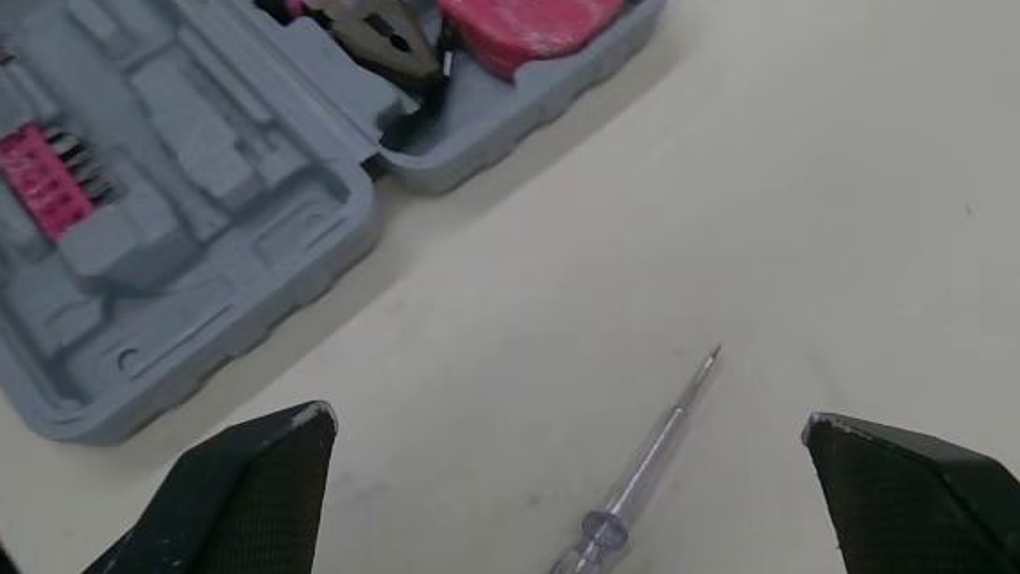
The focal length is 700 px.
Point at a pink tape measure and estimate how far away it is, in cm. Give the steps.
Pixel: (523, 4)
Edge pixels: (442, 12), (618, 12)
Apparent size = 618 - 442 = 176 px
Actual size ≈ 6.0 cm
Distance = focal length · actual size / apparent size = 700 · 6.0 / 176 = 23.9 cm
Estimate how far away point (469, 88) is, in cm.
24.2
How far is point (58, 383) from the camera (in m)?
0.20
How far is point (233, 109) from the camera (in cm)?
23.0
